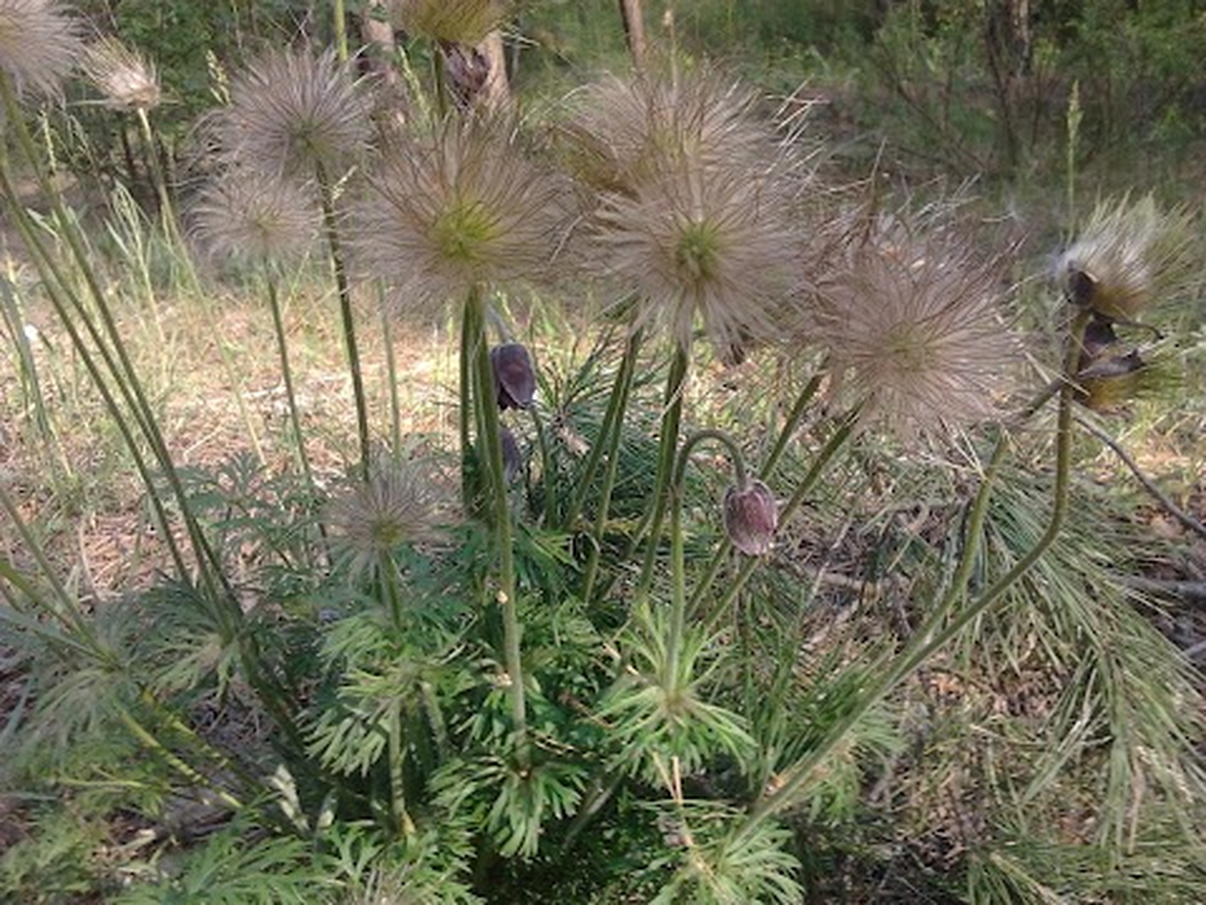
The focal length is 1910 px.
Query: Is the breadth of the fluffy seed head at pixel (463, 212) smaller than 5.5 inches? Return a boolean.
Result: True
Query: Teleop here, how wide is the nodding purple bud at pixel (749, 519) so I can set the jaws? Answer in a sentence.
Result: To grasp the nodding purple bud at pixel (749, 519), the gripper must open about 0.6 inches.
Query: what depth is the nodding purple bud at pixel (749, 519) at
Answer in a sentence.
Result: The nodding purple bud at pixel (749, 519) has a depth from the camera of 21.2 inches.
